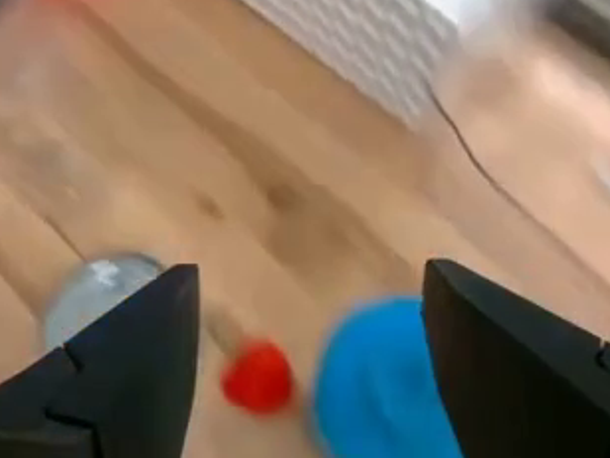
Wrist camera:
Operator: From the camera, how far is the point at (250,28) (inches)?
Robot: 18.7
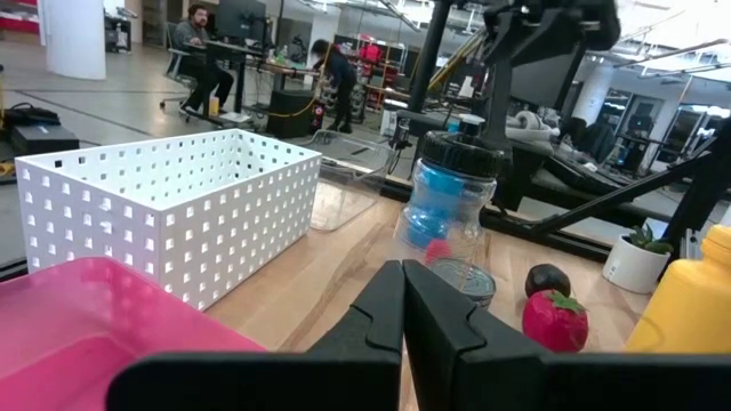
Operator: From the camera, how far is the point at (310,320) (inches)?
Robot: 14.7
